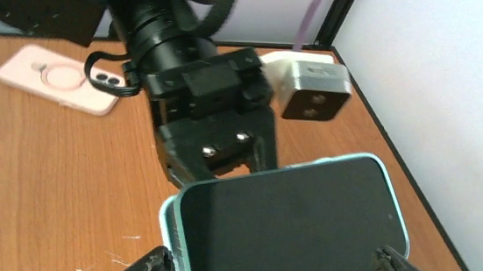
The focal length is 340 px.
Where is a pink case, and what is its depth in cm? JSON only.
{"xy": [39, 71], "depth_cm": 47.2}
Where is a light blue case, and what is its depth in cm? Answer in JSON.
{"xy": [169, 236], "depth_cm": 17.5}
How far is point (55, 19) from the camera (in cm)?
19.6
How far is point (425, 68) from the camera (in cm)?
56.2
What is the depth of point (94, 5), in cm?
19.7
